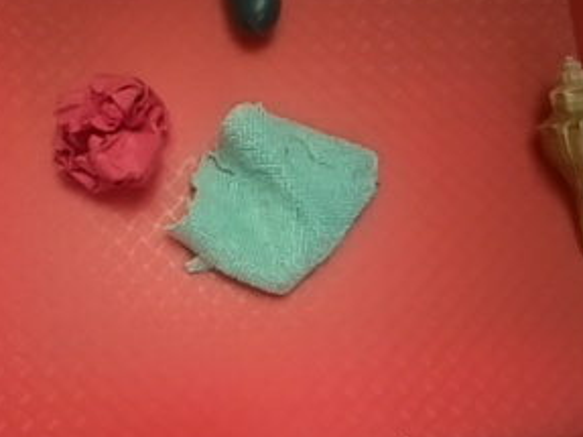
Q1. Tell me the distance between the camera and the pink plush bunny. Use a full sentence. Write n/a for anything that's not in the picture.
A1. n/a

Q2. i need the depth for pixel 301,194
Use a full sentence.
A2. Pixel 301,194 appears at a camera distance of 30.3 cm.

Q3. Can the camera see the crumpled red cloth right now? Write 1 for yes and 0 for no.
A3. 1

Q4. More than 70 cm between the camera and pixel 222,204? Write 1 for yes and 0 for no.
A4. 0

Q5. Find a light blue terry cloth. Give the pixel, then the depth in centimetres. Write n/a for anything that's not in the picture.
A5. 275,198, 30.3 cm

Q6. Tell me if the seashell is beyond 15 cm from the camera. Write 1 for yes and 0 for no. Write n/a for anything that's not in the picture.
A6. 1

